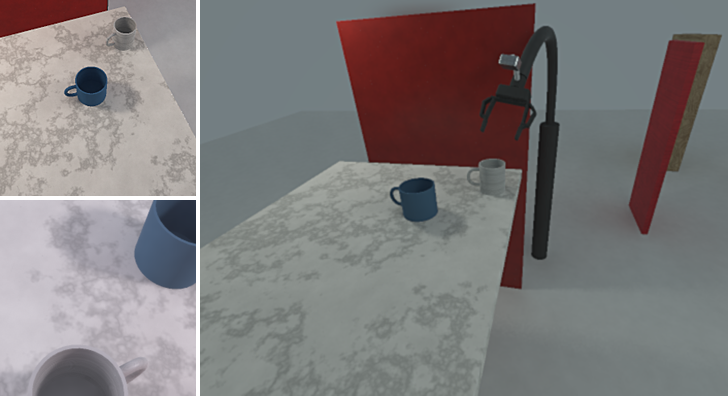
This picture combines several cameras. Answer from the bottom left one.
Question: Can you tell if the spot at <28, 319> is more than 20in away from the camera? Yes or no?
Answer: no

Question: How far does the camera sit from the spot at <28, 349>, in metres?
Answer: 0.332m

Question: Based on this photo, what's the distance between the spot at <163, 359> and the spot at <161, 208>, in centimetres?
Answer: 17.8cm

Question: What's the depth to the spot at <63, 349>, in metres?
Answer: 0.251m

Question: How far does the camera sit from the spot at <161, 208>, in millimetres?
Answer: 394mm

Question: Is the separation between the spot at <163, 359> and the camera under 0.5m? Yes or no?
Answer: yes

